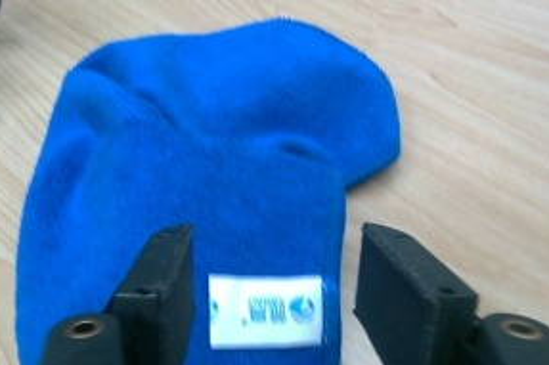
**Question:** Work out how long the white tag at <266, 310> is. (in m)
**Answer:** about 0.034 metres

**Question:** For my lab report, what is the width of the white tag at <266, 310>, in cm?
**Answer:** about 2.0 centimetres

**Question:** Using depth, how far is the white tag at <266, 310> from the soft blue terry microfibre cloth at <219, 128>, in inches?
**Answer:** about 3.7 inches

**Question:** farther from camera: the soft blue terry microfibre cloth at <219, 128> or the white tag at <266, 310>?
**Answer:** the soft blue terry microfibre cloth

